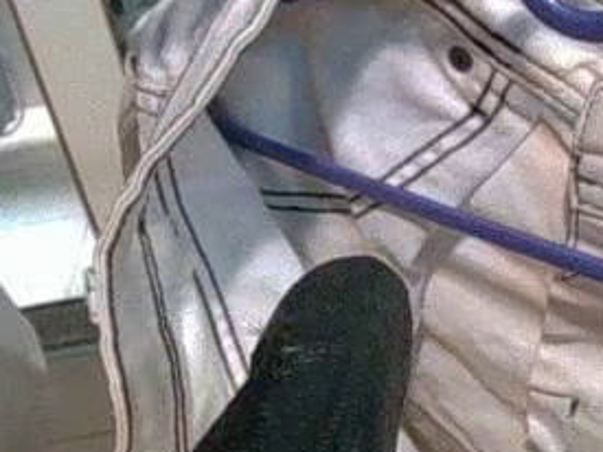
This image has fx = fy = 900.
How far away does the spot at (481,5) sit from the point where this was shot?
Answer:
about 23.2 centimetres
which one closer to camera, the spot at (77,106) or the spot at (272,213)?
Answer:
the spot at (272,213)
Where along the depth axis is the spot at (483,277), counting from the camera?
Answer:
about 26.6 centimetres
